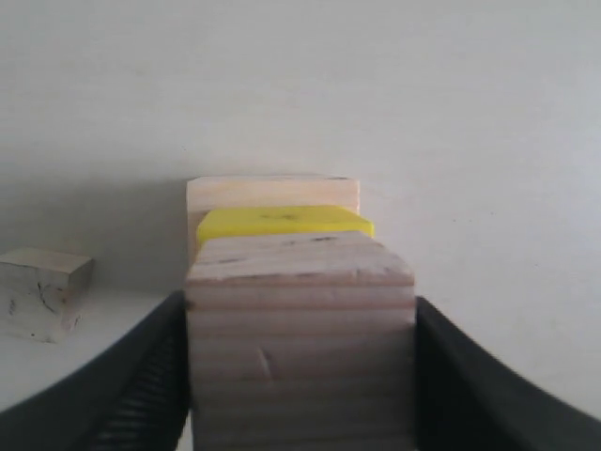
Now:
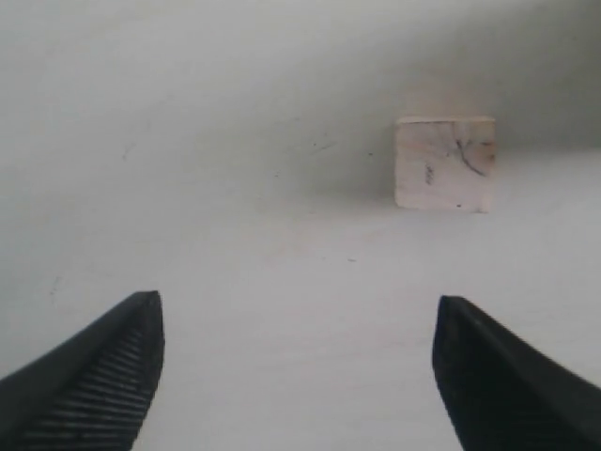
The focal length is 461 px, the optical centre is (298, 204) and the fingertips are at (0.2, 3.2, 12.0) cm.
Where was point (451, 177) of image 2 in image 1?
[29, 311]
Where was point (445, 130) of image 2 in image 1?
[30, 273]
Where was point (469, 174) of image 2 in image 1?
[43, 310]
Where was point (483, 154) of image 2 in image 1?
[57, 297]
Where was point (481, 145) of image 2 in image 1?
[56, 289]
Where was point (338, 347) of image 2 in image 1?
out of view
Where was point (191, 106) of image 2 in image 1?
out of view
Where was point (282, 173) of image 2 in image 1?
out of view
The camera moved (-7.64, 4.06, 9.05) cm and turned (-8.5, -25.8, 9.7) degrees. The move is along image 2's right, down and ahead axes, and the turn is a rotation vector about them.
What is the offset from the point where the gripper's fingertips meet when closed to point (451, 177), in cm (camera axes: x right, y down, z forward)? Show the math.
Same point in image 1: (29, 311)
Lens distortion: small
Corrected for the turn = (29, 311) rotated by (8.5, 25.8, -9.7) degrees = (277, 252)
Parallax in x = 277 - 451 = -174 px
Pixels from centre = 277 - 298 = -21 px
Depth = (focal length × move right - pixels from centre × move ahead) / parallax = (461 × (-7.64) - (-21) × 9.05) / (-174) = (-3522.04 - (-190.05)) / (-174) = -3331.99 / (-174) = 19.1 cm
Right of the camera = (x - centre x) × depth / focal length = (451 - 298) × 19.1 / 461 = 6.3 cm
Down from the camera = (y - centre y) × depth / focal length = (177 - 204) × 19.1 / 461 = -1.1 cm
Offset = (right, down, depth) - fingertips = (6.3, -1.1, 19.1) - (0.2, 3.2, 12.0) = (6.1, -4.3, 7.1) cm
Would the fingertips close on that exact spot? no
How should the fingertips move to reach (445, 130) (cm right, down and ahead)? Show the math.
Same point in image 1: (30, 273)
Lens distortion: small
Corrected for the turn = (30, 273) rotated by (8.5, 25.8, -9.7) degrees = (271, 221)
Parallax in x = 271 - 445 = -174 px
Pixels from centre = 271 - 298 = -27 px
Depth = (focal length × move right - pixels from centre × move ahead) / parallax = (461 × (-7.64) - (-27) × 9.05) / (-174) = (-3522.04 - (-244.35)) / (-174) = -3277.69 / (-174) = 18.8 cm
Right of the camera = (x - centre x) × depth / focal length = (445 - 298) × 18.8 / 461 = 6.0 cm
Down from the camera = (y - centre y) × depth / focal length = (130 - 204) × 18.8 / 461 = -3.0 cm
Offset = (right, down, depth) - fingertips = (6.0, -3.0, 18.8) - (0.2, 3.2, 12.0) = (5.8, -6.2, 6.8) cm
Would the fingertips close on that exact spot? no
